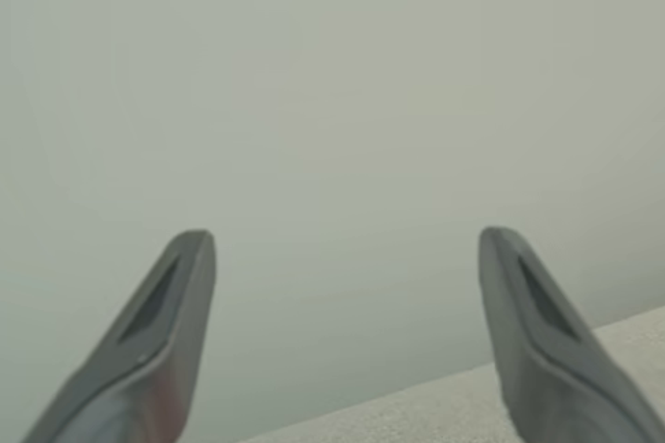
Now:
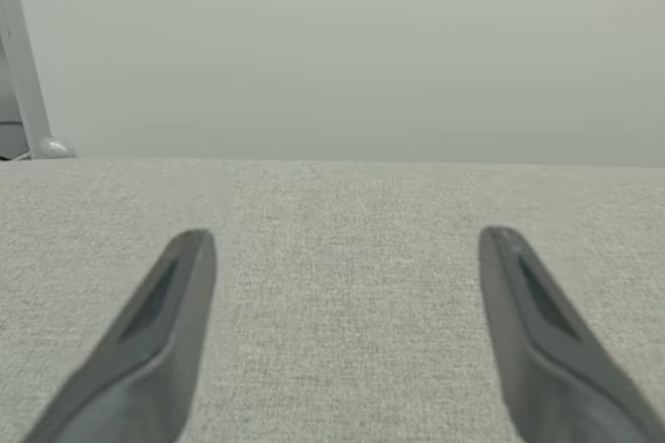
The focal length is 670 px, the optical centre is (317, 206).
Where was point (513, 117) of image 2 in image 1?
[255, 347]
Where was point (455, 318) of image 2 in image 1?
out of view
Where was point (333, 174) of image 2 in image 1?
out of view
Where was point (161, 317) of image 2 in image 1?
on the gripper
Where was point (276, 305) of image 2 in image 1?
out of view
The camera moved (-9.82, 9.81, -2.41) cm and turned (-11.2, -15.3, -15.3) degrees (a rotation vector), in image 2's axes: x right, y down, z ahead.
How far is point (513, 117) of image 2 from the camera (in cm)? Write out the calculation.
Match in image 1: (255, 347)
Lens distortion: small
Without the rotation = (255, 347) rotated by (11.2, 15.3, 15.3) degrees = (416, 218)
Disparity in y = 218 - 117 = 101 px
Pixels from centre = 218 - 206 = 12 px
Depth = (focal length * move down - pixels from centre * move ahead) / disparity = (670 * 9.81 - 12 * (-2.41)) / 101 = (6572.7 - (-28.92)) / 101 = 6601.62 / 101 = 65.4 cm
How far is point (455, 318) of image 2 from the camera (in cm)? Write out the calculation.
Match in image 1: out of view, so can't triangulate
Depth by eye ~ 29.3 cm
